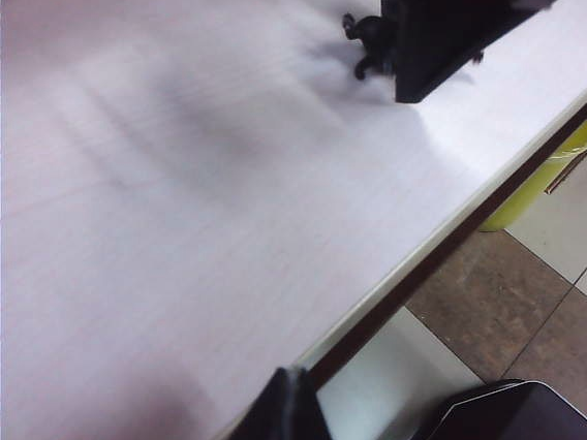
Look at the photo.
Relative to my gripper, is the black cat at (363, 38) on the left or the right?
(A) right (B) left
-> A
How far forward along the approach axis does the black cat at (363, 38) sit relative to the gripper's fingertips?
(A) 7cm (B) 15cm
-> B
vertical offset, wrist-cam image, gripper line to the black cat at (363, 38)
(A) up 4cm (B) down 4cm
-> A
